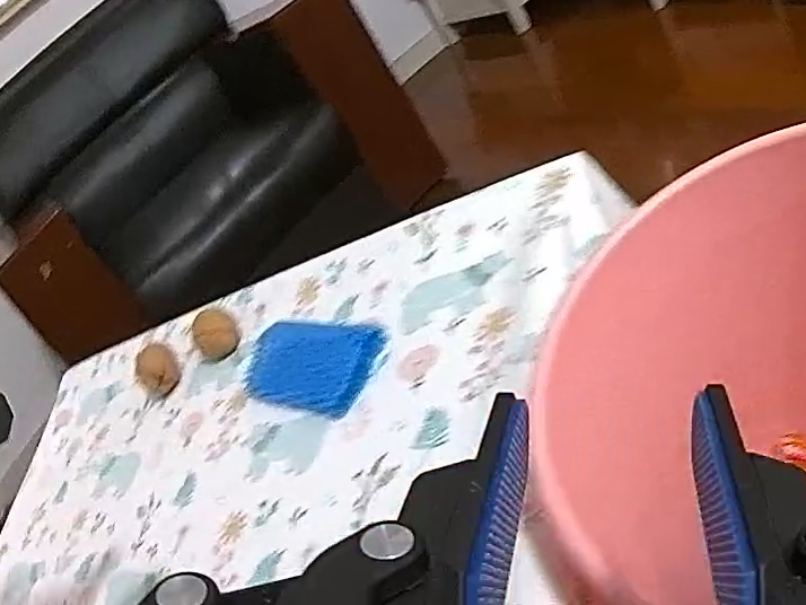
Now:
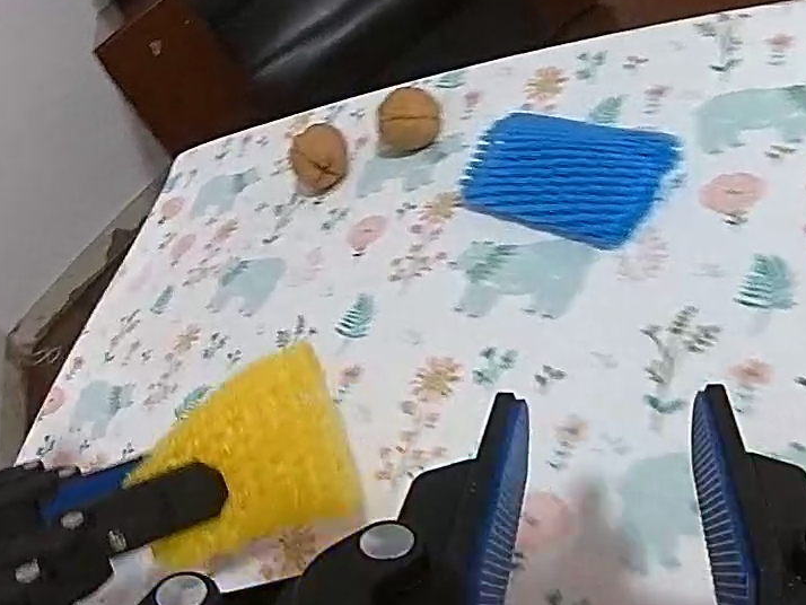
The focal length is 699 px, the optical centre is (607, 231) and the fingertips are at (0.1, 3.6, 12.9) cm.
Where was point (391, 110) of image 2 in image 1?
[199, 327]
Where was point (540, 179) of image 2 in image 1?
[294, 371]
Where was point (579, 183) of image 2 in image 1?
[317, 371]
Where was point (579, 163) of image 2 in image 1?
[317, 355]
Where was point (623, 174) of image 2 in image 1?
[343, 360]
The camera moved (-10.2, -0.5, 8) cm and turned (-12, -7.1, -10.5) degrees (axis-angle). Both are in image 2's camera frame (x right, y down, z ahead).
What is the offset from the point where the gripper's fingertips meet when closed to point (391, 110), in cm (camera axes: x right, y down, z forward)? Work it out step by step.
Match in image 1: (199, 327)
Lens distortion: too large to triangulate
Depth by eye ≈ 34.3 cm
Right of the camera ≈ -11.1 cm
Down from the camera ≈ -6.3 cm
From the fingertips = (right, down, depth) − fingertips = (-11.1, -6.3, 34.3) − (0.1, 3.6, 12.9) = (-11.2, -9.9, 21.4) cm
Would closing now pinch that exact spot? no
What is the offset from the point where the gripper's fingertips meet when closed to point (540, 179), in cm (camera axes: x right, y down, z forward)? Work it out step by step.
Match in image 1: (294, 371)
Lens distortion: too large to triangulate
Depth by eye ≈ 28.5 cm
Right of the camera = (x − centre x) × depth ÷ focal length = (540 − 607) × 28.5 ÷ 699 = -2.7 cm
Down from the camera = (y − centre y) × depth ÷ focal length = (179 − 231) × 28.5 ÷ 699 = -2.1 cm
From the fingertips = (right, down, depth) − fingertips = (-2.7, -2.1, 28.5) − (0.1, 3.6, 12.9) = (-2.8, -5.7, 15.6) cm
Would closing now pinch that exact spot? no
